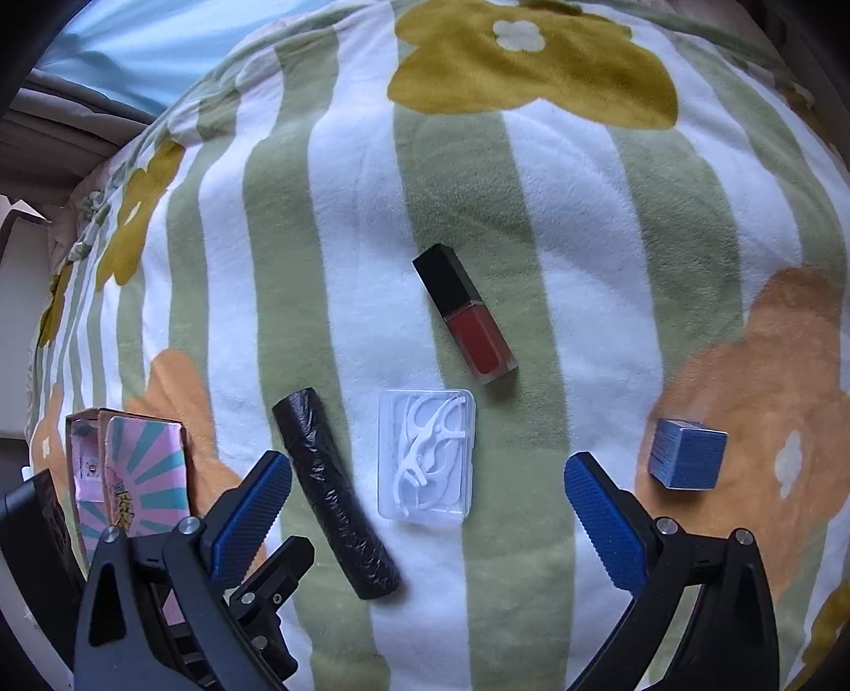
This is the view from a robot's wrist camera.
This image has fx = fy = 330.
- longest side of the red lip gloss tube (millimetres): 82
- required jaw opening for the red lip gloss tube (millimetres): 24
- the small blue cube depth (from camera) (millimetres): 130
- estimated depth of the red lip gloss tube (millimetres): 175
